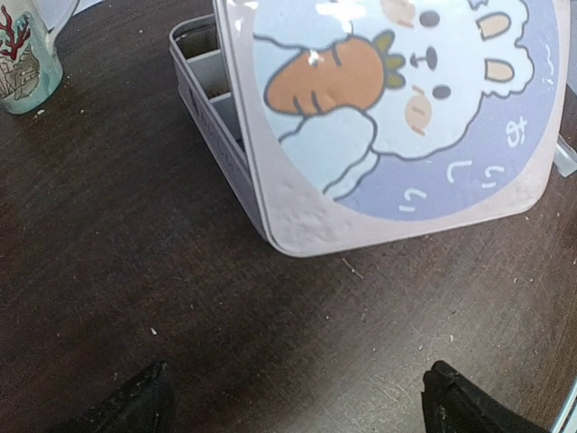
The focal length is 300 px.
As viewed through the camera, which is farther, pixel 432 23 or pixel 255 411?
pixel 255 411

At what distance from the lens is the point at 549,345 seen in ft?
0.618

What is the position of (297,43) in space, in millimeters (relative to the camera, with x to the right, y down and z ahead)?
(1, -62, 92)

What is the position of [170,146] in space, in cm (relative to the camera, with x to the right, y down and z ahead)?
(-9.3, -5.8, 20.7)

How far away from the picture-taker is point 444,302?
191mm

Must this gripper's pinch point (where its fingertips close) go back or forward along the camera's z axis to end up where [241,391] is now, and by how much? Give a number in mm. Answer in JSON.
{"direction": "forward", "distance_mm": 62}

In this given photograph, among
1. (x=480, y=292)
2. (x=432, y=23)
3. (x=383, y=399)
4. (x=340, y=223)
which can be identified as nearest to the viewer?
(x=432, y=23)

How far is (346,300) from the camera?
183mm

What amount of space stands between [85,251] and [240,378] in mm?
130

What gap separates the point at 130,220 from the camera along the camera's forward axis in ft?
0.598

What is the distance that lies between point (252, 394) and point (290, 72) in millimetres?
163

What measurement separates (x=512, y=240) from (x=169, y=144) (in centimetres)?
29.4

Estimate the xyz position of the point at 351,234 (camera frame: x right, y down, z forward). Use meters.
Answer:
(0.026, 0.005, 0.141)

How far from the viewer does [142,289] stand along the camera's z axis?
0.550 ft

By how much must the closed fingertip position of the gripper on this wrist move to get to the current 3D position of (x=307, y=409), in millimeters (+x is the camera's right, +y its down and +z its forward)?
(6, 55, 62)

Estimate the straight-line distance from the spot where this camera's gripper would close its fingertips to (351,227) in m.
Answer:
0.073

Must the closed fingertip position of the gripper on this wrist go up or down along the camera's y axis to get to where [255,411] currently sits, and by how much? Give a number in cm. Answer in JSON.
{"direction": "down", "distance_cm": 5.4}

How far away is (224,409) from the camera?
149 millimetres

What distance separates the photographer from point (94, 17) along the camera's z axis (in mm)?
266

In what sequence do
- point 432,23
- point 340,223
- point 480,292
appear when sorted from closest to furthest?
1. point 432,23
2. point 340,223
3. point 480,292

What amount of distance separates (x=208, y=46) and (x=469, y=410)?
0.894 feet

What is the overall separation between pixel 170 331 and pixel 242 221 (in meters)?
0.082

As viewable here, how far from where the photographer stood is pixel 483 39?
9.3cm

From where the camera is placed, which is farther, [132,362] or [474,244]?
[474,244]

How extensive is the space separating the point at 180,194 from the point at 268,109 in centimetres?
11.5

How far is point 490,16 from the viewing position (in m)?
0.088
